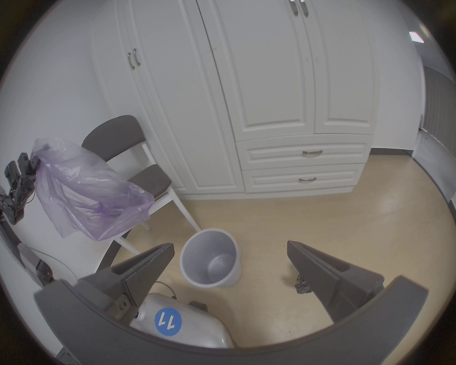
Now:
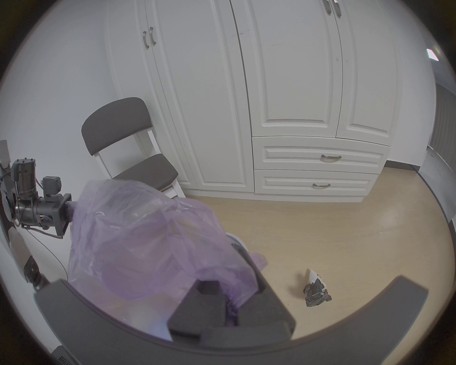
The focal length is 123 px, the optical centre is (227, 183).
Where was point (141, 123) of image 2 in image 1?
[135, 138]
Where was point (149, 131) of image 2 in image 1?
[144, 144]
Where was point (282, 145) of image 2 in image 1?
[264, 146]
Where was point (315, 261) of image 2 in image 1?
hidden
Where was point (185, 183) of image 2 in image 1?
[181, 188]
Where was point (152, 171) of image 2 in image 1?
[149, 181]
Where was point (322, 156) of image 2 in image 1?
[303, 152]
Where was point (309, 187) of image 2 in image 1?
[296, 182]
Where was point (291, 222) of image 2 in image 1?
[281, 216]
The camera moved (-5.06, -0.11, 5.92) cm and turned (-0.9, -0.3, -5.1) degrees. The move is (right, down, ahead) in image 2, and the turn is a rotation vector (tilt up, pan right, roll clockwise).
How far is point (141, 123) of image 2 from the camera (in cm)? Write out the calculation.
Match in image 1: (135, 138)
Lens distortion: too large to triangulate
Estimated depth ≈ 53.1 cm
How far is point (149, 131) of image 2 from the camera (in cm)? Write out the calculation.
Match in image 1: (144, 144)
Lens distortion: too large to triangulate
Estimated depth ≈ 59.1 cm
